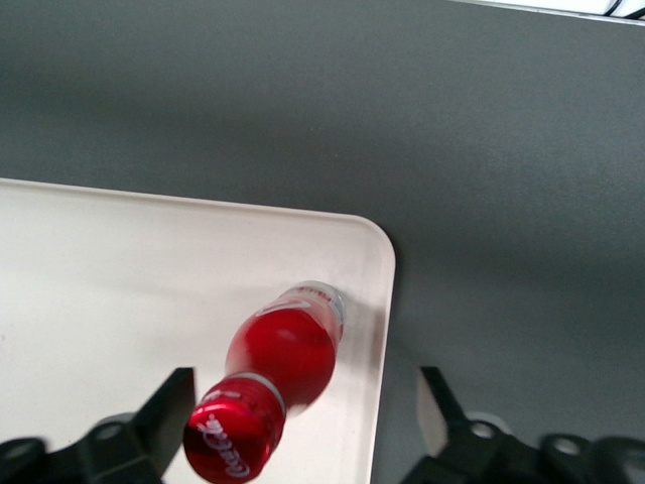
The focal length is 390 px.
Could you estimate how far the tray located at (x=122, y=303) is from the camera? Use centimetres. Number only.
29.7
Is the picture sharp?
It is reasonably clear but slightly soft and grainy.
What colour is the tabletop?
The tabletop is dark grey.
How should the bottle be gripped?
Close the jaws gently around the middle of its body so that it isn't squashed and doesn't roll away.
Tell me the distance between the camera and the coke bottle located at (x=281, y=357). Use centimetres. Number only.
16.3
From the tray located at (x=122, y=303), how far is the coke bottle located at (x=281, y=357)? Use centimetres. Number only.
19.2
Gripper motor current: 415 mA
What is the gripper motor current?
The gripper motor current is 415 mA.
